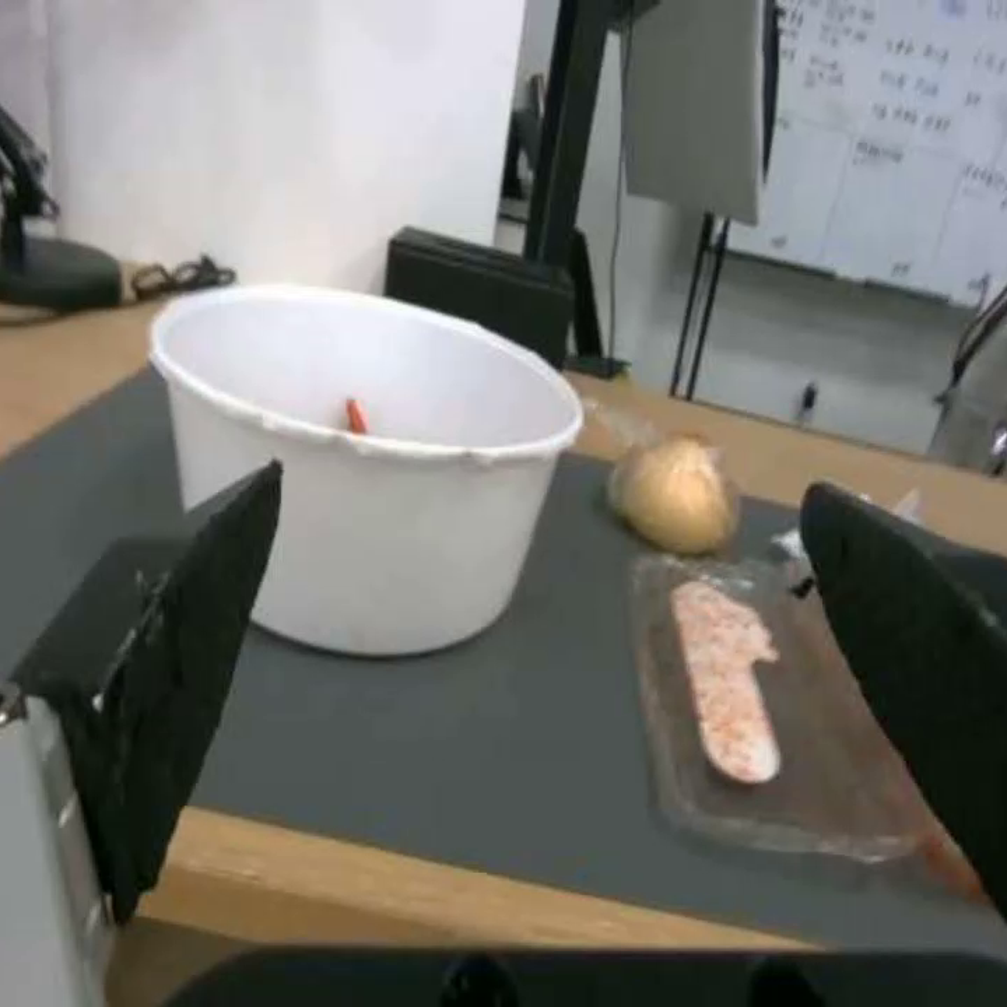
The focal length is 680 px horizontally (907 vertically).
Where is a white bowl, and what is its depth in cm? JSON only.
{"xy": [404, 533], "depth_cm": 30.7}
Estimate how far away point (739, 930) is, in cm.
25.8
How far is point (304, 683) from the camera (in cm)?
31.7
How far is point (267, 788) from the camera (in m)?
0.266
